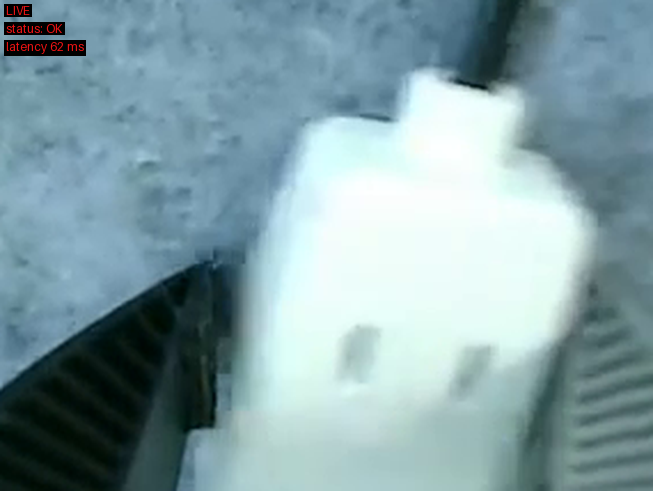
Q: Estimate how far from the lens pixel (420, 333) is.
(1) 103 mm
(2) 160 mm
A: (1)
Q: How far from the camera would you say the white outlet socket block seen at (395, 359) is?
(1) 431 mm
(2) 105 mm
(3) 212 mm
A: (2)
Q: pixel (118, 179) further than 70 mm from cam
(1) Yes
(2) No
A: (1)
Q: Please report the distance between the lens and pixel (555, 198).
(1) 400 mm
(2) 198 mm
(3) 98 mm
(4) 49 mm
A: (3)
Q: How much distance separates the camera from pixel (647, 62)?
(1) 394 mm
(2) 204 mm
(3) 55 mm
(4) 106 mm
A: (4)
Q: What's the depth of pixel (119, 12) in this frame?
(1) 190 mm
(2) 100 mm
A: (2)
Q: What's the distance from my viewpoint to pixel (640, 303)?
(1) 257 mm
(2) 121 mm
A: (2)
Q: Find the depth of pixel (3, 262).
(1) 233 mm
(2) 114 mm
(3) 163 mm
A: (2)
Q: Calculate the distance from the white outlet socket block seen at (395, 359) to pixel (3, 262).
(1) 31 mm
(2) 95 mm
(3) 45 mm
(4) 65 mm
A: (3)
